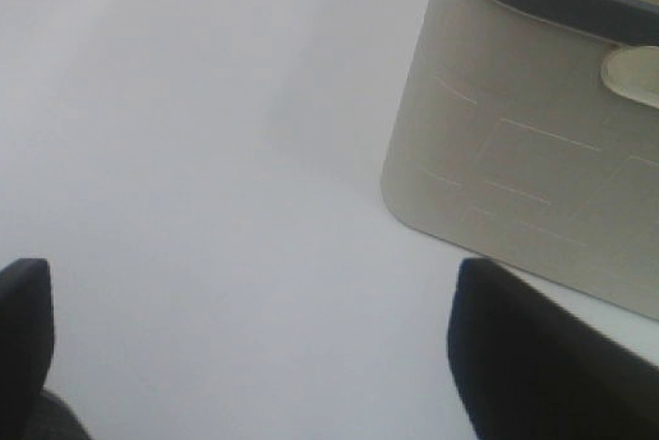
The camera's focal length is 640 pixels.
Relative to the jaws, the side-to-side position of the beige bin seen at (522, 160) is 14.2 cm to the right.
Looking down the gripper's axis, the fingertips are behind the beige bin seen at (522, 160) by 19.8 cm.
